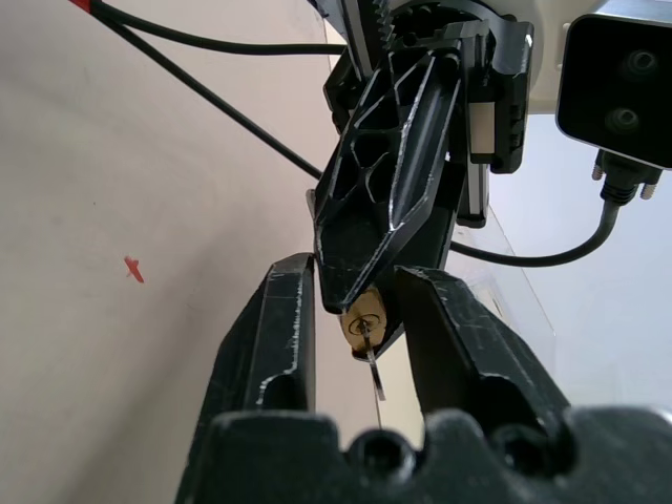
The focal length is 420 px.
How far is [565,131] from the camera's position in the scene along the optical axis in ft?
0.455

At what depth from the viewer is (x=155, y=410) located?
0.636 ft

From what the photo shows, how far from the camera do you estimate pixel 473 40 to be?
0.357ft

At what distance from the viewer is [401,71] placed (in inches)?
4.41

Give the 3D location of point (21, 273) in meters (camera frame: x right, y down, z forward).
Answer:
(-0.130, 0.010, 0.172)

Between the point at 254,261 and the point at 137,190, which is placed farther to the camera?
the point at 254,261

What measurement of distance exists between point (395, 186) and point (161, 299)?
17.4 centimetres

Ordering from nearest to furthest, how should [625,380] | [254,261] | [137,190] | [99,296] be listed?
1. [99,296]
2. [137,190]
3. [254,261]
4. [625,380]

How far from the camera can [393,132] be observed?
9.6 centimetres

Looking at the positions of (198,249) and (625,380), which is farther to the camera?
(625,380)

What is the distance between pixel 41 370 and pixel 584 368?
644mm

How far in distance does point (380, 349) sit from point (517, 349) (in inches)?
1.71

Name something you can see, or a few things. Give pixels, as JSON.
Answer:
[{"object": "small silver key", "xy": [375, 379]}]

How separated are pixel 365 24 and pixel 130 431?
184mm

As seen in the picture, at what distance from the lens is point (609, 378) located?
0.563m

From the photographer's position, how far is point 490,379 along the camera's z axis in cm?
6.5

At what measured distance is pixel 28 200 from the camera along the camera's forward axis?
18.7 centimetres

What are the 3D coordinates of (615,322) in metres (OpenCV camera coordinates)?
(0.405, 0.104, 0.587)
